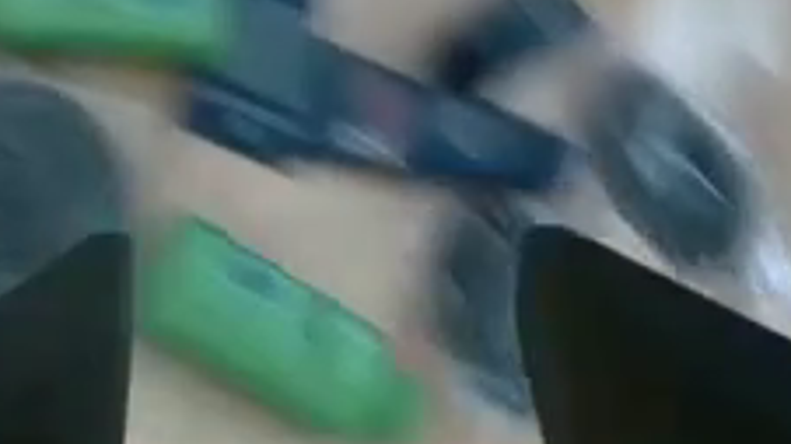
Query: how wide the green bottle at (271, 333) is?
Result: 0.036 meters.
